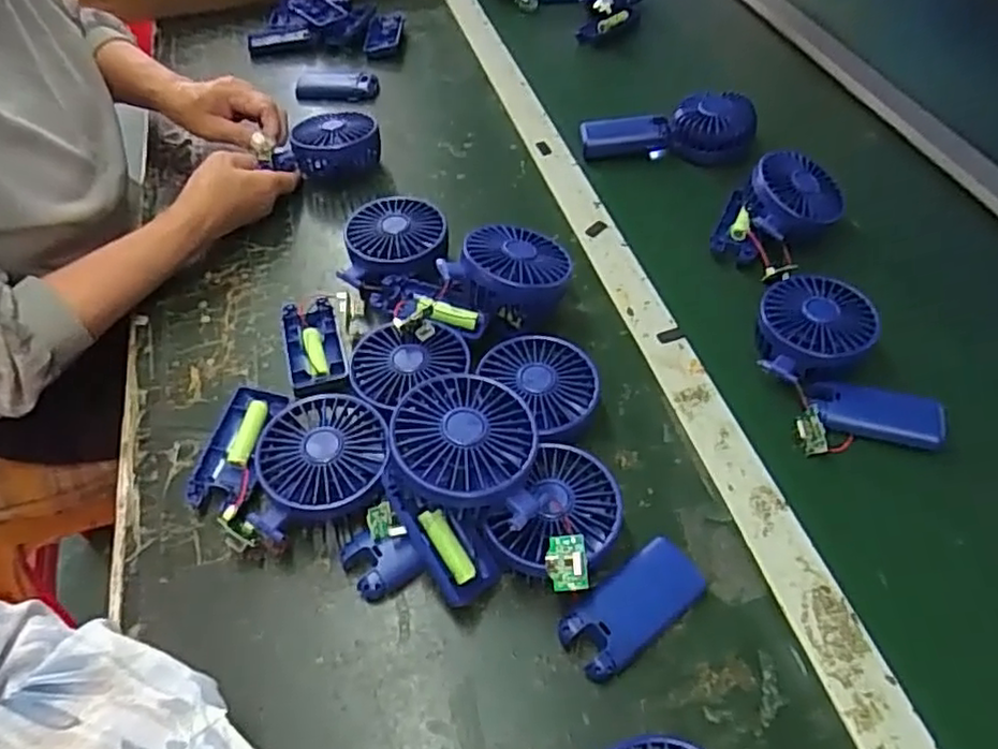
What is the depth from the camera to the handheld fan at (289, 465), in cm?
48.0
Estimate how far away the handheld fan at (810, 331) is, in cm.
56.1
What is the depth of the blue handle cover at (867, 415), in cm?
52.6
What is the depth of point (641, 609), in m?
0.417
